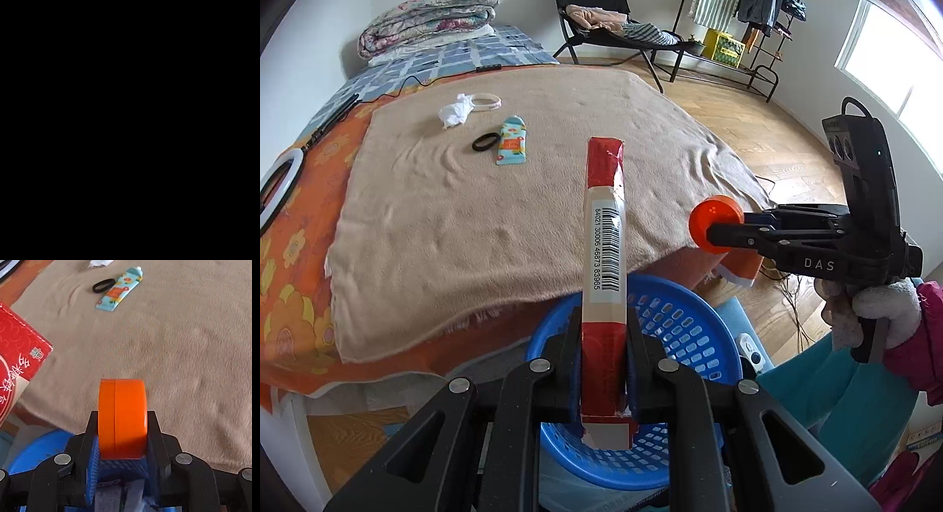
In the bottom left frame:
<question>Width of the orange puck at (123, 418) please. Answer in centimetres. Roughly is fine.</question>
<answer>about 2 cm</answer>
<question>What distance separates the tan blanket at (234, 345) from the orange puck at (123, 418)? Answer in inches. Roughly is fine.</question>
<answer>about 7 in</answer>
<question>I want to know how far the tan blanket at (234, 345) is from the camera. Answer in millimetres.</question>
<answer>about 221 mm</answer>
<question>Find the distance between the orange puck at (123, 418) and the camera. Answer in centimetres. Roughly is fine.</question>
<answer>about 10 cm</answer>
